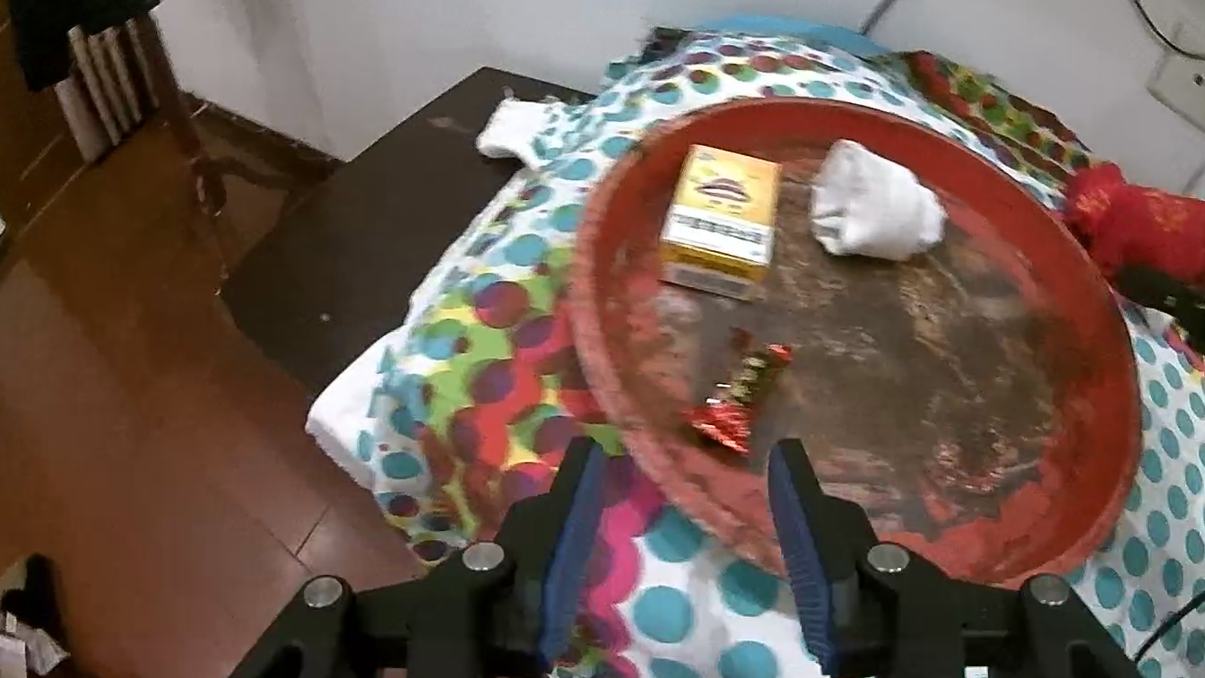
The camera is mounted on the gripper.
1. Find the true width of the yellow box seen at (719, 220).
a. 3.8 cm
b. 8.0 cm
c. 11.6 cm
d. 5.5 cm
d.
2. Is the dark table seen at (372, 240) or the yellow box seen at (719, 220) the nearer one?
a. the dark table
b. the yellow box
b.
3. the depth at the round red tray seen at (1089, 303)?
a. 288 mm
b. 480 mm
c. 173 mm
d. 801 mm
a.
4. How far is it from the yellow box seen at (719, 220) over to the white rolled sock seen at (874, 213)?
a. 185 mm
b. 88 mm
b.
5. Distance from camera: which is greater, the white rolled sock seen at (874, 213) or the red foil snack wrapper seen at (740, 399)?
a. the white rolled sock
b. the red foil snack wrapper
a.
